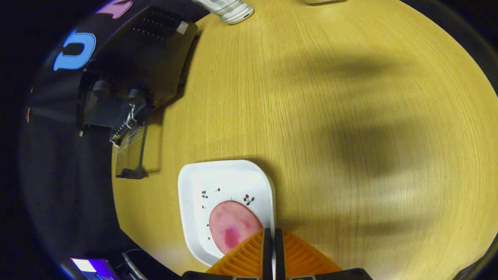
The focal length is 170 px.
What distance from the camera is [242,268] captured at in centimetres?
7.2

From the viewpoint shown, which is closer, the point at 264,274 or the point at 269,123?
the point at 264,274

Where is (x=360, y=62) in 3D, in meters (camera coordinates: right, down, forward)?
(0.095, -0.086, 0.120)

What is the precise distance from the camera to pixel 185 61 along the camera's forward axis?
321 millimetres

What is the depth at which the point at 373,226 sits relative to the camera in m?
0.10

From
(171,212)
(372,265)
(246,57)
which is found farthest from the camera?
(171,212)

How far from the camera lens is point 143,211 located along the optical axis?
1.197 feet

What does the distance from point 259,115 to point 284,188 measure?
0.09 metres

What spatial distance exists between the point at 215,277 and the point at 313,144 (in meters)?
0.13

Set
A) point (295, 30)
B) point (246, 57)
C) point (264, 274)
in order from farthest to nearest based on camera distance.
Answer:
point (246, 57) → point (295, 30) → point (264, 274)

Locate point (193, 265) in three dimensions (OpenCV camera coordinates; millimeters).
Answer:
(-115, 254, 228)

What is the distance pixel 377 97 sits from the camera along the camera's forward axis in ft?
0.36

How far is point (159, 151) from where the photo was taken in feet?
1.03

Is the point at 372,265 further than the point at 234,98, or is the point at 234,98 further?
the point at 234,98

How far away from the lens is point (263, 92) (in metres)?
0.18

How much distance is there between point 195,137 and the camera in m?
0.25

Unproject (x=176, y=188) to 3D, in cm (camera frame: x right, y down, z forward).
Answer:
(-12.3, 8.7, 26.3)

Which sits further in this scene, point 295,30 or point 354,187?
point 295,30

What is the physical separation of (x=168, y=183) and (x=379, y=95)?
332 mm

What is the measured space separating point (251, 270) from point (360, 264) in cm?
11.1

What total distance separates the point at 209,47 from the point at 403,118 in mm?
318

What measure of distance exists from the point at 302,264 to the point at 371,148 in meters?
0.11

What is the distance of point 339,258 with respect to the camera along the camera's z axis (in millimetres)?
107
